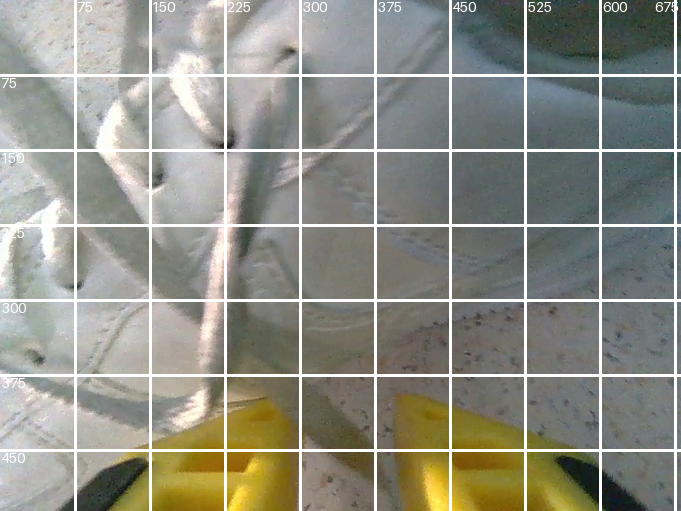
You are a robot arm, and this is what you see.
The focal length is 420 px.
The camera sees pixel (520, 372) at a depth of 13.4 centimetres.
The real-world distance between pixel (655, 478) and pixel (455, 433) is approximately 9.1 centimetres.
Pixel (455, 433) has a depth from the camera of 7.1 centimetres.
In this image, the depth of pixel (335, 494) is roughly 12.5 centimetres.
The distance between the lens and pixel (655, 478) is 11.8 centimetres.
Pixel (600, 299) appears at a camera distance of 14.0 centimetres.
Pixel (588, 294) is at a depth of 14.1 centimetres.
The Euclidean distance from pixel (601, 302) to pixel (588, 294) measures 0.5 centimetres.
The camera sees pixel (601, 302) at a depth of 13.9 centimetres.
